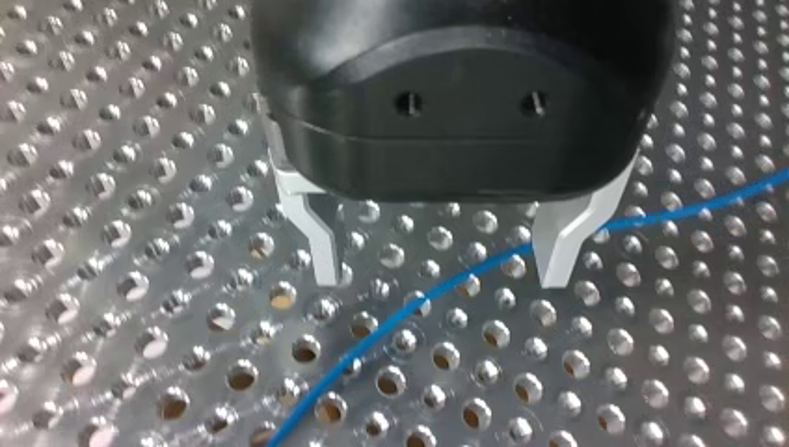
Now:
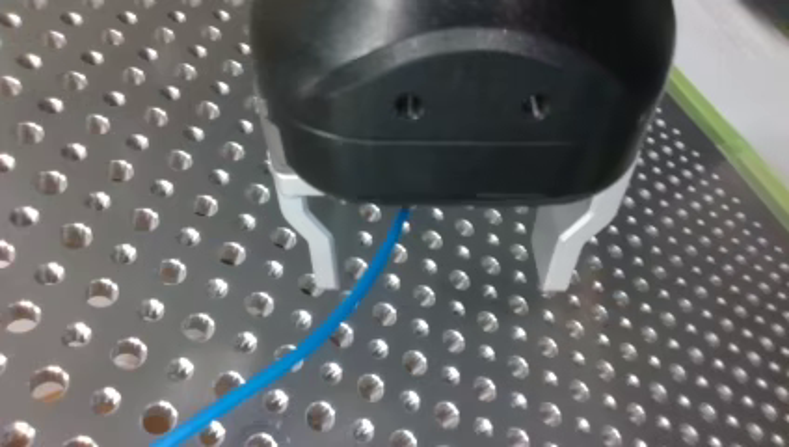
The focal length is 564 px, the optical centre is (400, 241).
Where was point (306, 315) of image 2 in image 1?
[766, 139]
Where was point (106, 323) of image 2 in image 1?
[656, 134]
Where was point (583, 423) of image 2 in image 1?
out of view
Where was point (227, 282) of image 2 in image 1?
[711, 115]
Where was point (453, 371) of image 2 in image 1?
out of view
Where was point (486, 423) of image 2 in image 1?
out of view
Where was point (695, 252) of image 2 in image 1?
out of view
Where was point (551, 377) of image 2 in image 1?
out of view
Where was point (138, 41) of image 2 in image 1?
out of view
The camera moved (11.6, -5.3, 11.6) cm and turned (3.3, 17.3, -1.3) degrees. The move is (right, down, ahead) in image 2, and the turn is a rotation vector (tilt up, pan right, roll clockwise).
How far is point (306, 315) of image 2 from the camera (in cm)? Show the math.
Match in image 1: (766, 139)
Lens distortion: small
Without the rotation = (766, 139) rotated by (-3.3, -17.3, 1.3) degrees = (558, 189)
Shift in x = 558 − 306 = 252 px
Pixels from centre = 558 − 400 = 158 px
Depth = (focal length × move right − pixels from centre × move ahead) / shift = (564 × 11.6 − 158 × 11.6) / 252 = (6542.4 − 1832.8) / 252 = 4709.6 / 252 = 18.7 cm
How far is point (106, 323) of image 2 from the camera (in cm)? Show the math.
Match in image 1: (656, 134)
Lens distortion: small
Without the rotation = (656, 134) rotated by (-3.3, -17.3, 1.3) degrees = (471, 178)
Shift in x = 471 − 106 = 365 px
Pixels from centre = 471 − 400 = 71 px
Depth = (focal length × move right − pixels from centre × move ahead) / shift = (564 × 11.6 − 71 × 11.6) / 365 = (6542.4 − 823.6) / 365 = 5718.8 / 365 = 15.7 cm
